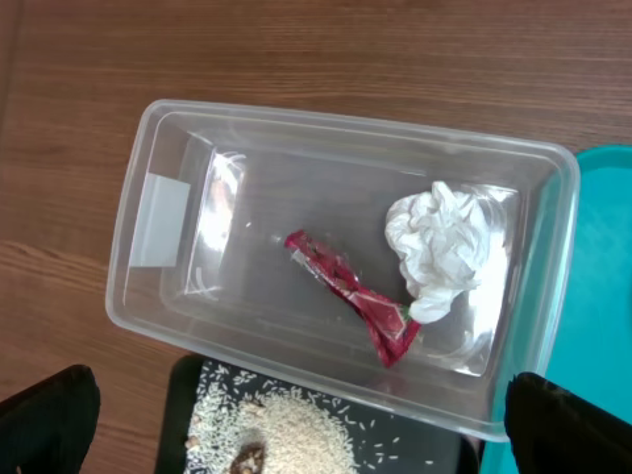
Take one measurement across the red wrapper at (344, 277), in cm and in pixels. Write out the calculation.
True size ≈ 12.8 cm
Edges: (306, 233), (407, 349)
Size in the image = sqrt((407 - 306)^2 + (349 - 233)^2) = 154 px
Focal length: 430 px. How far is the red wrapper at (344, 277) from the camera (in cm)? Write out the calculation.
Distance from the camera = focal length * true size / size in the image = 430 * 12.8 / 154 = 35.7 cm
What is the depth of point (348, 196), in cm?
39.5
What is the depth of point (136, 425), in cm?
45.6
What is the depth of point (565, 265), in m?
0.251
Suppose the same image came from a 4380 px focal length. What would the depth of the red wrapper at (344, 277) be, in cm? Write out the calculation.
Distance from the camera = focal length * true size / size in the image = 4380 * 12.8 / 154 = 364.1 cm
